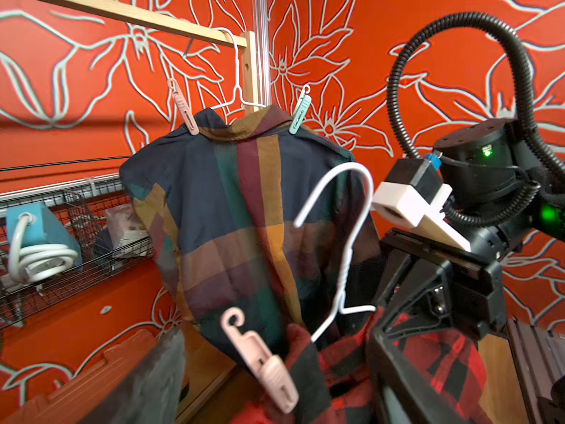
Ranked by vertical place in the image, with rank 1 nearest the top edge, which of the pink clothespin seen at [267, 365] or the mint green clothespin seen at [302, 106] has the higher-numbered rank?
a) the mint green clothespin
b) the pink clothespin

b)

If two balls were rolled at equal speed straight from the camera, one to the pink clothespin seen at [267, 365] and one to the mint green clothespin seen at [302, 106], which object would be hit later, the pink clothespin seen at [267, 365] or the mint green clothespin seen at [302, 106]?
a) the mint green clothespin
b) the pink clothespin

a)

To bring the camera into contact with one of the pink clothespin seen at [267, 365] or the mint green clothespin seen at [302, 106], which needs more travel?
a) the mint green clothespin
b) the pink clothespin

a)

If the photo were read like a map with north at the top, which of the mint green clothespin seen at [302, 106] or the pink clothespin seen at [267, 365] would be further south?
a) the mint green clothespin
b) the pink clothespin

b)

